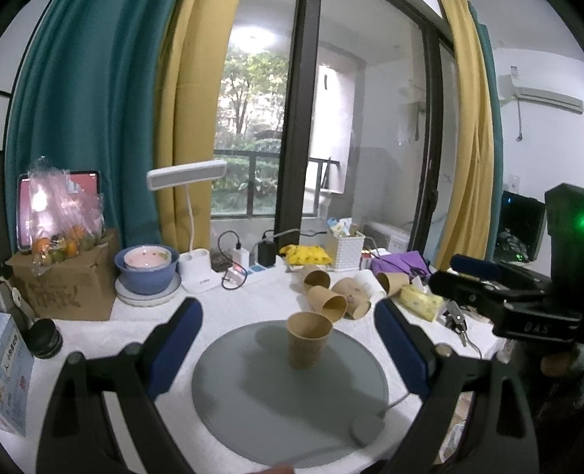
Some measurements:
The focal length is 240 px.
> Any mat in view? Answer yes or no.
yes
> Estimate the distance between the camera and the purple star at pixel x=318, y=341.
I don't see the purple star anywhere in the frame.
